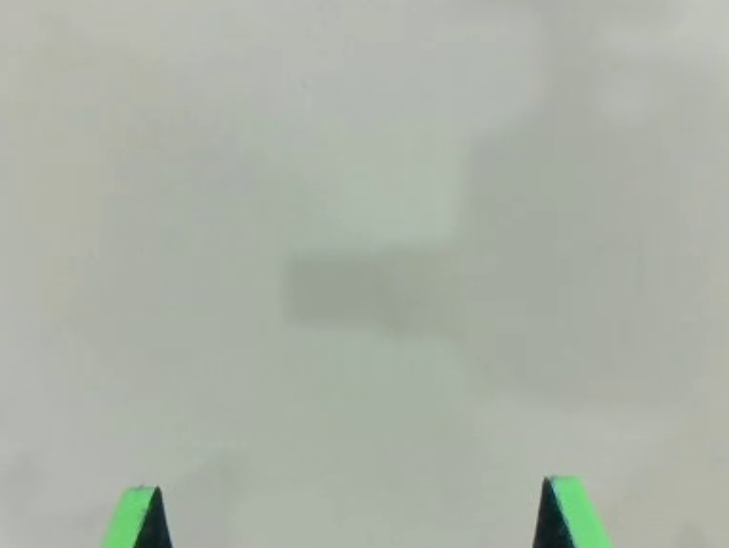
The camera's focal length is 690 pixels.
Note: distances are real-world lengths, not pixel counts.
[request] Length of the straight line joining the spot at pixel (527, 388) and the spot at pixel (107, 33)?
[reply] about 22.7 centimeters
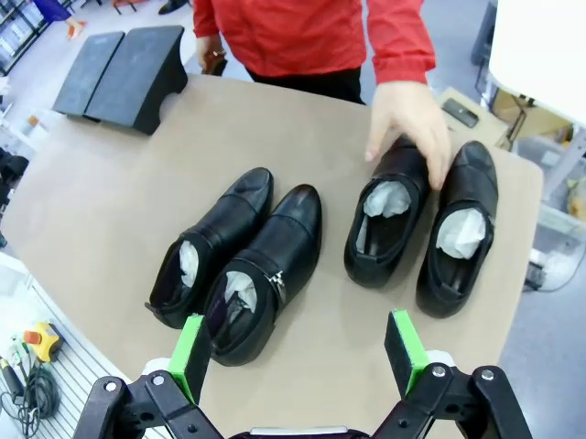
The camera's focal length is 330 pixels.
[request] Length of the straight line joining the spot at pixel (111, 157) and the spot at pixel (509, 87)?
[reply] about 85.1 centimeters
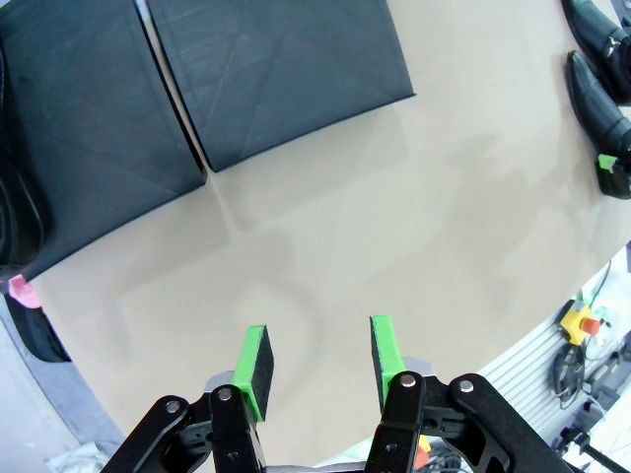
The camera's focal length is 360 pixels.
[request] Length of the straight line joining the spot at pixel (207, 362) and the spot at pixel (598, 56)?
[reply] about 80.0 centimeters
